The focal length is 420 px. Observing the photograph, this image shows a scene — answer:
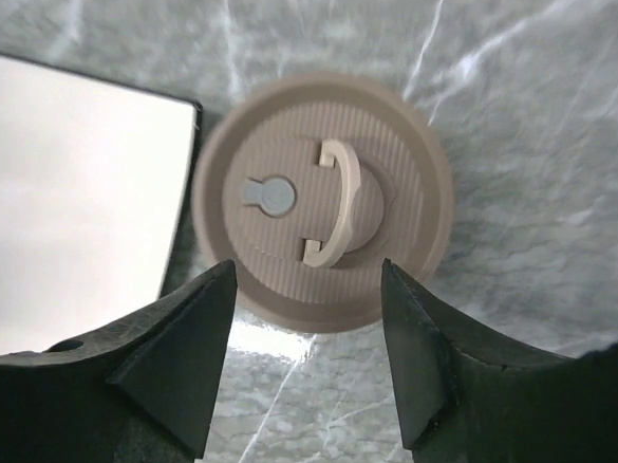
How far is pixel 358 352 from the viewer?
0.246 m

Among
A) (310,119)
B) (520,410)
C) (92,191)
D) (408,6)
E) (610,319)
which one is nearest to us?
(520,410)

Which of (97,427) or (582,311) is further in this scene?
(582,311)

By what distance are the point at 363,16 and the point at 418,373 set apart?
0.222 meters

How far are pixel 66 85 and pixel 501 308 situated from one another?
0.985ft

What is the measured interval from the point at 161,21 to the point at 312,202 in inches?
7.25

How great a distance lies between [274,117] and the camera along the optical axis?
7.43 inches

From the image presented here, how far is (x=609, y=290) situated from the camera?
0.714 feet

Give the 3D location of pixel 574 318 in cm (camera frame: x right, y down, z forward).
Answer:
(14.5, 4.8, 22.1)

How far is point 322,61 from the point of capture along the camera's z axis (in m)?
0.250

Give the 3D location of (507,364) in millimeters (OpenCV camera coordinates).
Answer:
(29, 20, 61)

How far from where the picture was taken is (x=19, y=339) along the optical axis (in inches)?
11.07

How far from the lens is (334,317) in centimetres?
18.5

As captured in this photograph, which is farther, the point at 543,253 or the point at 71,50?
the point at 71,50

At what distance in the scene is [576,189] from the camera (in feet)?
0.724

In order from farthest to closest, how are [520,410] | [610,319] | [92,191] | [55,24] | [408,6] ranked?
[55,24] > [92,191] > [408,6] > [610,319] > [520,410]

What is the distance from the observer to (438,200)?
0.171 m

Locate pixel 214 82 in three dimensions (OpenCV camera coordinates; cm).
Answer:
(-6.0, -9.5, 26.4)

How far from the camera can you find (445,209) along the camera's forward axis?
170mm

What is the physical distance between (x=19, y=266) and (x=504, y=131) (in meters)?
0.320

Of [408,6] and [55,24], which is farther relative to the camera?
[55,24]

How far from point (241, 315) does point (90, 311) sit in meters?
0.098

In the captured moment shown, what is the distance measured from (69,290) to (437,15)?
0.286 meters
